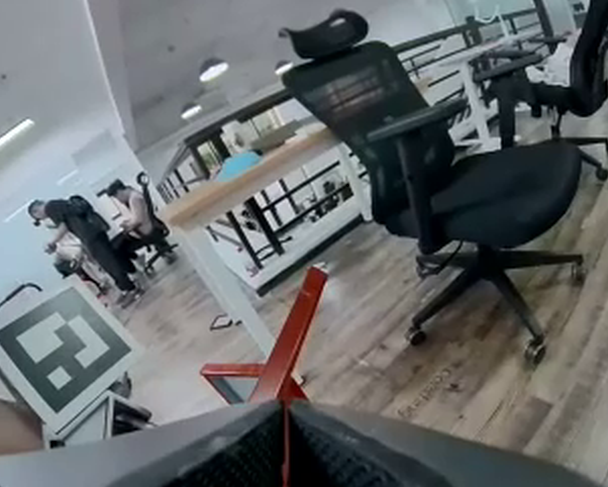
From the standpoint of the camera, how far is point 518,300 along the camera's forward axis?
0.815 meters

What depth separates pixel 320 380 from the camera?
1.065 m

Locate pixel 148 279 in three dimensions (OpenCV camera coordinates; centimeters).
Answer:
(-191.1, 44.1, 347.0)

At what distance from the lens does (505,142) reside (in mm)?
965

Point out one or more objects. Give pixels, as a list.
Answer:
- distance [79,245]

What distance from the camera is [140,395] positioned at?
1486mm

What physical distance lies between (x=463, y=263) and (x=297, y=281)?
0.979m

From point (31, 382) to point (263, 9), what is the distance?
626.1 cm

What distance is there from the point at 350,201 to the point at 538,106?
4.520ft

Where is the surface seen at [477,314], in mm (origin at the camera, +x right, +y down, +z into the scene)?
(622, 248, 1000)

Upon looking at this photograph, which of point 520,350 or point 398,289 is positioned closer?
point 520,350

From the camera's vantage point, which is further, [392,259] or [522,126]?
[522,126]

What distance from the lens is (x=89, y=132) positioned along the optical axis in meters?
4.701

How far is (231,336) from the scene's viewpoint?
1607 mm

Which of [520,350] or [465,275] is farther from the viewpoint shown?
[465,275]

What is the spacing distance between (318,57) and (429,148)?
1.659 feet

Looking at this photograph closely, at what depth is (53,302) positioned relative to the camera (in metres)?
0.136

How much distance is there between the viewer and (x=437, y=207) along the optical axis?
80.8 cm
